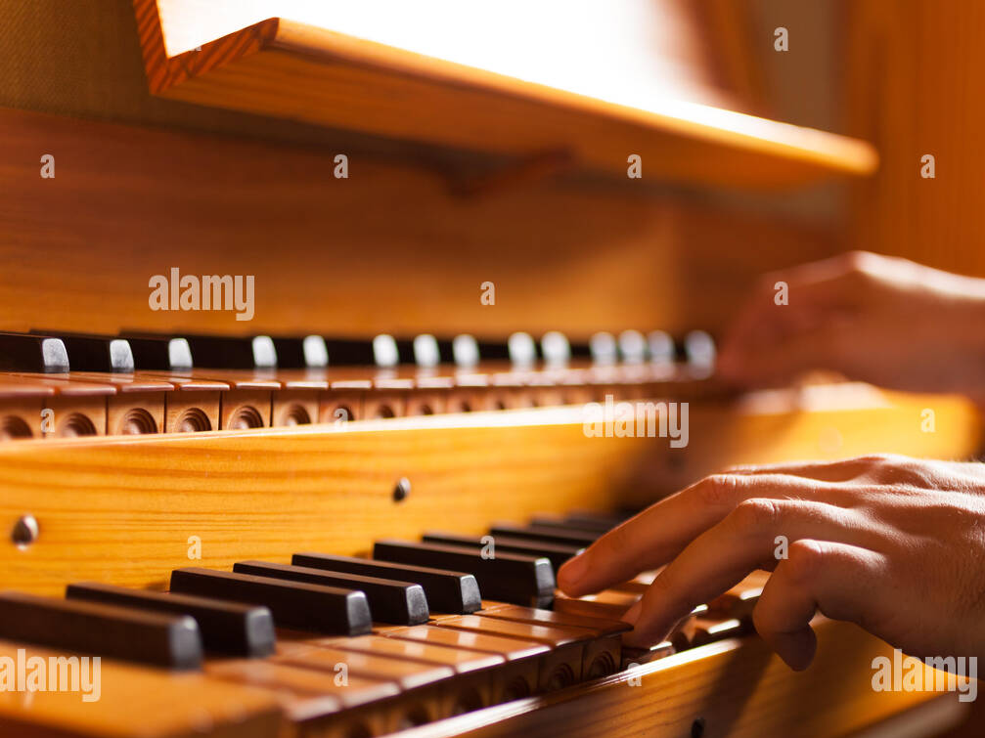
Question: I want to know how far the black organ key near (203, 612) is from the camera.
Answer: 0.530 m, roughly.

